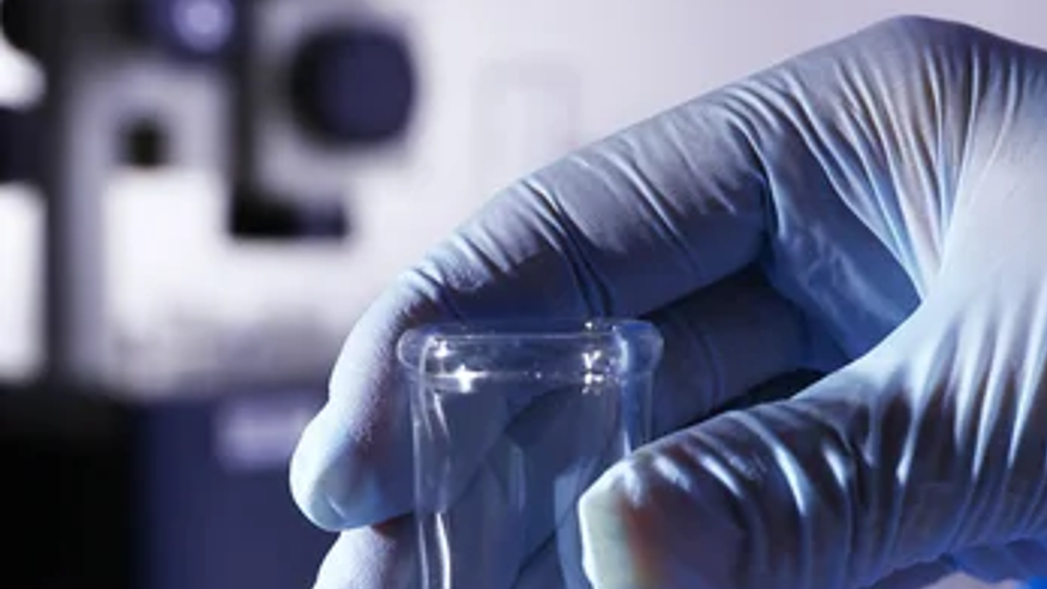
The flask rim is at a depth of 365 millimetres.
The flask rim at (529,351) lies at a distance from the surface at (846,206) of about 125 millimetres.
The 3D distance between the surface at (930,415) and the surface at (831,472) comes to 20 millimetres.
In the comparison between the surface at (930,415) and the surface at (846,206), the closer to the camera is the surface at (930,415).
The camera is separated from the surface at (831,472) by 395 millimetres.
